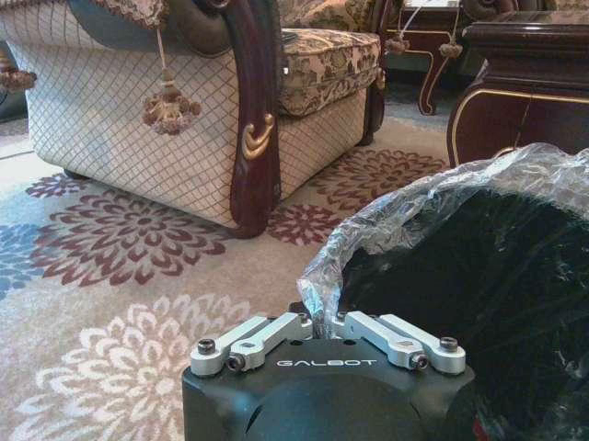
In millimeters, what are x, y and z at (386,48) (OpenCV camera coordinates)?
(334, -660, 1340)

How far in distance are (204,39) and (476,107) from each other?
510mm

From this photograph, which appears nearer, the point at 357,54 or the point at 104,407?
the point at 104,407

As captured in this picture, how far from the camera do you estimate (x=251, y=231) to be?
957 millimetres

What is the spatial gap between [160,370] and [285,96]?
2.186 ft

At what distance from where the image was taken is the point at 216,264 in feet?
2.893

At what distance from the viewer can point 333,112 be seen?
3.869 feet

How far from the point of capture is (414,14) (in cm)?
174.6

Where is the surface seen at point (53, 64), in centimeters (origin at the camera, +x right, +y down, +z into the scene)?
(-67.9, -45.2, 100.7)

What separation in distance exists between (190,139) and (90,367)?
1.709 feet

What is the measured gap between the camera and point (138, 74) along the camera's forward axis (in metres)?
0.874

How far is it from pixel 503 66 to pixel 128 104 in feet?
2.802

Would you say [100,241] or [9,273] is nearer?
[9,273]

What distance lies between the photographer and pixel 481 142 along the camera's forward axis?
0.677 m

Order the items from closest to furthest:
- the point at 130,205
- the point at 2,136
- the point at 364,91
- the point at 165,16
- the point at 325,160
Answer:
the point at 165,16 → the point at 130,205 → the point at 325,160 → the point at 364,91 → the point at 2,136

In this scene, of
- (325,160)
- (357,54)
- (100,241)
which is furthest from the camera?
(325,160)

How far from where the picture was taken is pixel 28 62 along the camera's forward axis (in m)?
1.061

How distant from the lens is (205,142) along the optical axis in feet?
2.751

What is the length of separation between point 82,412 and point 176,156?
573 millimetres

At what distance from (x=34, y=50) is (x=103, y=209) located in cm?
47.3

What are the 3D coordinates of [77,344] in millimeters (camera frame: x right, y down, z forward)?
(-411, 226, 677)

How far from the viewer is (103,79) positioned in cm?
94.8

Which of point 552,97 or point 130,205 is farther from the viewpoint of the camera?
point 130,205
